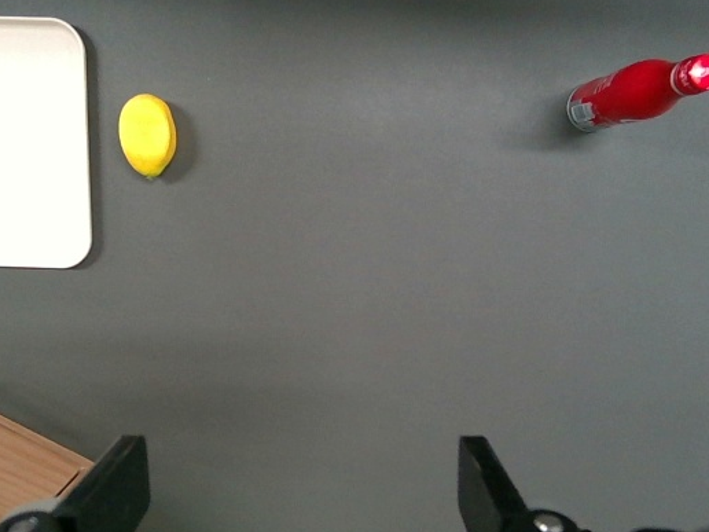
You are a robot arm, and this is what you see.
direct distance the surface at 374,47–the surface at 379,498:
529 millimetres
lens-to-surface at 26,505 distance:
514 millimetres
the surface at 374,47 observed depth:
575 millimetres
